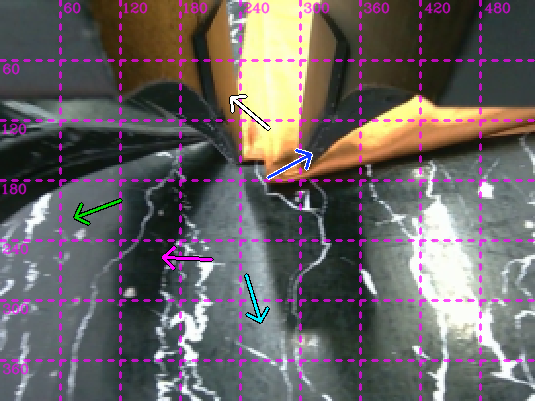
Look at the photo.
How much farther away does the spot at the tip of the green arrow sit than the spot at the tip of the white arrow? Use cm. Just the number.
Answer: 5.3
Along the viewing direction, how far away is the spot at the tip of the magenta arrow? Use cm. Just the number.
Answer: 14.9
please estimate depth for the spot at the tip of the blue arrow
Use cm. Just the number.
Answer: 13.1
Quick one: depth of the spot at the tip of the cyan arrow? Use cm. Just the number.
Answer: 12.5
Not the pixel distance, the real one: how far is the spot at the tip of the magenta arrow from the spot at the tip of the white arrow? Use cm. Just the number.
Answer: 7.8
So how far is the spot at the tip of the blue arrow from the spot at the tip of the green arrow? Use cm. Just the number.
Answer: 13.2
